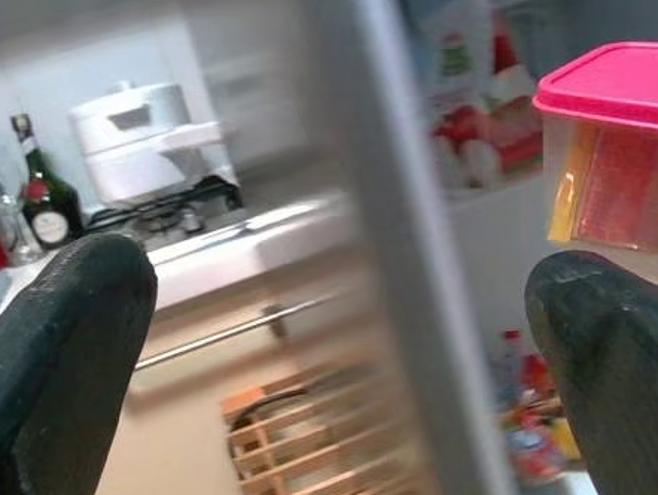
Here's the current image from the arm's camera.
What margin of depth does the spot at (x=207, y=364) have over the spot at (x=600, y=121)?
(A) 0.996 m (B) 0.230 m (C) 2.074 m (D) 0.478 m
(D)
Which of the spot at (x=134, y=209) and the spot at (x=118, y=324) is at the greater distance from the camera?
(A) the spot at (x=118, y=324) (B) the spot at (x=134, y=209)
(B)
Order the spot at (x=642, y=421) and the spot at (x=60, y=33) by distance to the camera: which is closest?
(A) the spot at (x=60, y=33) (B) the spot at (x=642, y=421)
(B)
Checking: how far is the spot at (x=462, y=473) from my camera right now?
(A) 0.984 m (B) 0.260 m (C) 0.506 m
(B)
